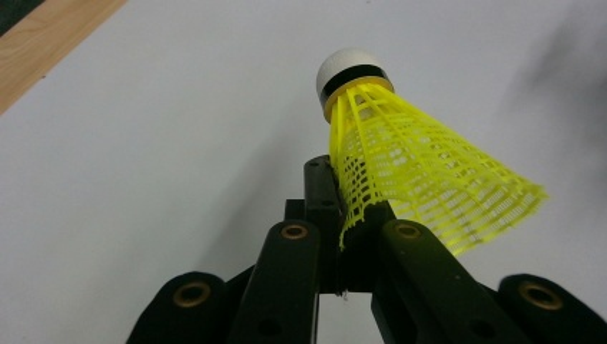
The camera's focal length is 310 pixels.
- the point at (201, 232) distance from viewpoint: 8.1 inches
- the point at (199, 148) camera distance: 9.0 inches
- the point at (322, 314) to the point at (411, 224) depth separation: 4.4 inches
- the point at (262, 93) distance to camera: 9.6 inches
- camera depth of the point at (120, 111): 9.4 inches
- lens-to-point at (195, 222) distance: 8.2 inches
